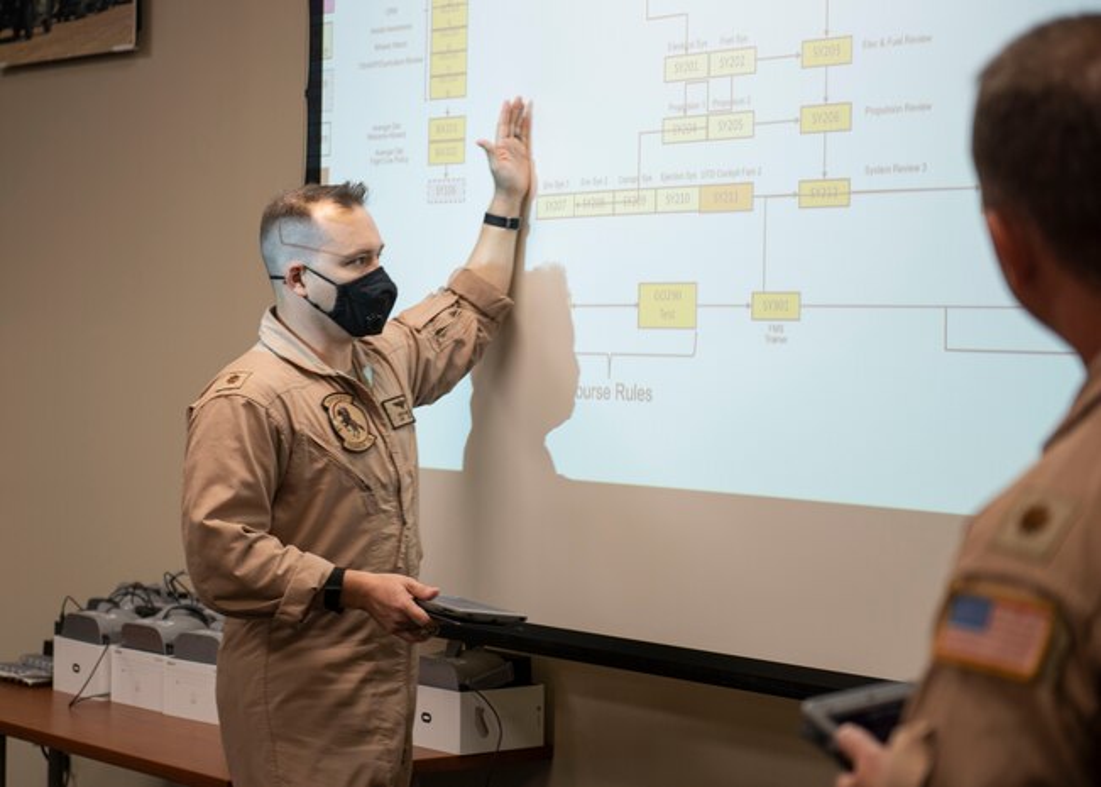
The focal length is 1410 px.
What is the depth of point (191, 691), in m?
3.205
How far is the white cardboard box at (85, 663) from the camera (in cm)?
344.5
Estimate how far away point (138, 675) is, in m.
3.326
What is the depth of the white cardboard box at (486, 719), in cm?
292.6
